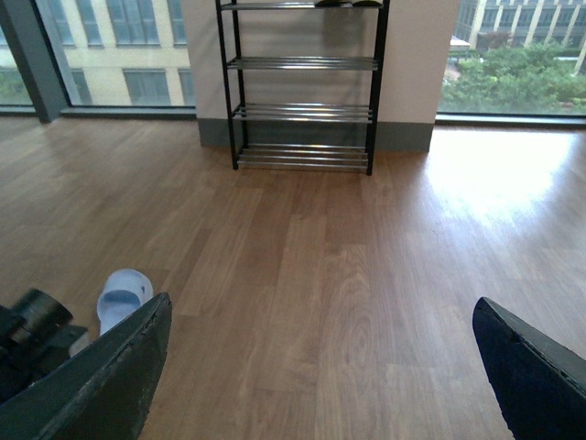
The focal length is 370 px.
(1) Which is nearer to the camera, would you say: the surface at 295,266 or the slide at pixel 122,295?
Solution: slide at pixel 122,295
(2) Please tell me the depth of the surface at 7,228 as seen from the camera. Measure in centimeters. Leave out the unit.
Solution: 101.3
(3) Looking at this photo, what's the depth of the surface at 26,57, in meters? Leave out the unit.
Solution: 1.643
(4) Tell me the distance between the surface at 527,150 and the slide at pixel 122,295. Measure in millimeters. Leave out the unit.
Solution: 1594
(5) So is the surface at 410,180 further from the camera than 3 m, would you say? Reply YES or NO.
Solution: NO
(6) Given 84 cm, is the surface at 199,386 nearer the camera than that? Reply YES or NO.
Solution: YES
